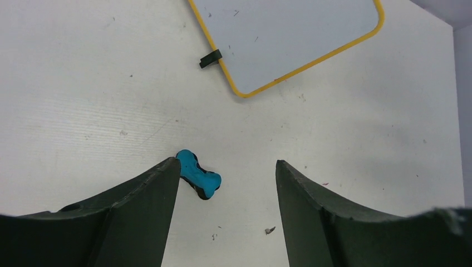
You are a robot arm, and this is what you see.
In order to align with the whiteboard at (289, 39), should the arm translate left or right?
Right, I think.
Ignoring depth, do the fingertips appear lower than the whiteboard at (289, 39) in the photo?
Yes.
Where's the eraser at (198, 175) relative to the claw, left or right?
I'm going with left.
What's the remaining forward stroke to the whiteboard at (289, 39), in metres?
Approx. 0.221 metres.
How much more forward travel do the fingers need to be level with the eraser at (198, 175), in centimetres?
Approx. 8.1 centimetres.
